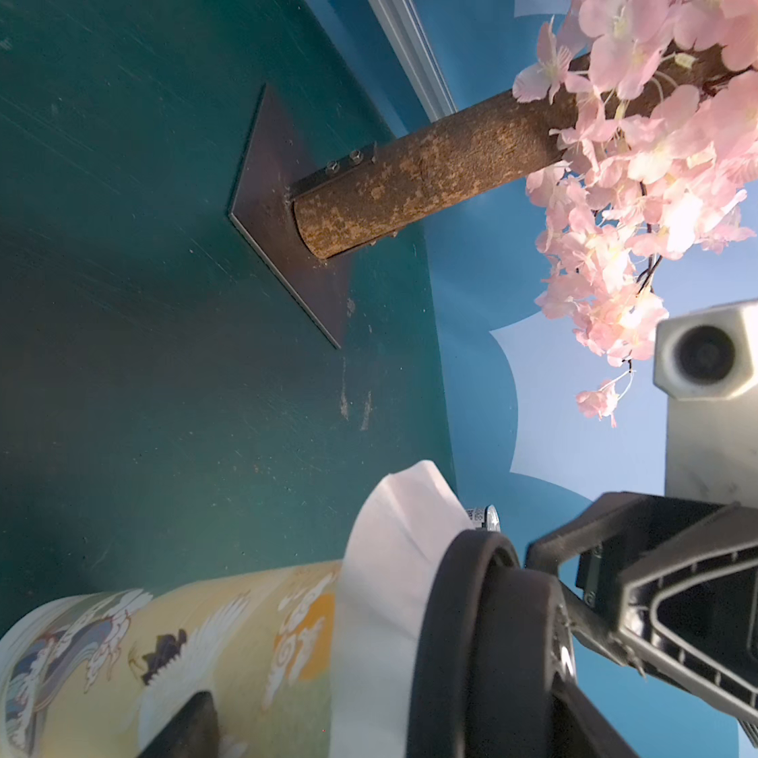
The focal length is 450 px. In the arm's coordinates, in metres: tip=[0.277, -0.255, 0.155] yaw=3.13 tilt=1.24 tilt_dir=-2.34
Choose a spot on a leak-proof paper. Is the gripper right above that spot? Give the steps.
Leak-proof paper: at (374, 629)
Where the gripper would land: (95, 645)
Offset right in the image ≈ -0.016 m (measured parallel to the ground, though from here the point appears right of the landing spot)
Offset up in the image ≈ 0.012 m
Image right, in the arm's axes = (cos(yaw), sin(yaw)) = (cos(3.13), sin(3.13)) = (-1.000, 0.012)
Image up, in the arm's axes = (-sin(yaw), cos(yaw)) = (-0.012, -1.000)
Move = offset right × image right + offset up × image up = -0.016 × (-1.000, 0.012) + 0.012 × (-0.012, -1.000) = (0.016, -0.012) m
Goal = tip + move = (0.277, -0.255) + (0.016, -0.012) = (0.293, -0.267) m
Distance to move = √(0.016² + (-0.012)²) = 0.02000 m
Lined up (within 0.02 m)? 0.02000 ≥ 0.02, so no
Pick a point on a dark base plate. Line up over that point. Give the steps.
Dark base plate: at (282, 232)
Where the gripper would land: (95, 645)
Offset right in the image ≈ 0.124 m
Offset up in the image ≈ 0.242 m
Image right, in the arm's axes = (cos(yaw), sin(yaw)) = (cos(3.13), sin(3.13)) = (-1.000, 0.012)
Image up, in the arm's axes = (-sin(yaw), cos(yaw)) = (-0.012, -1.000)
Move = offset right × image right + offset up × image up = 0.124 × (-1.000, 0.012) + 0.242 × (-0.012, -1.000) = (-0.127, -0.241) m
Goal = tip + move = (0.277, -0.255) + (-0.127, -0.241) = (0.150, -0.496) m
Distance to move = √((-0.127)² + (-0.241)²) = 0.272 m
Lined up before moving (within 0.02 m)? 0.272 ≥ 0.02, so no
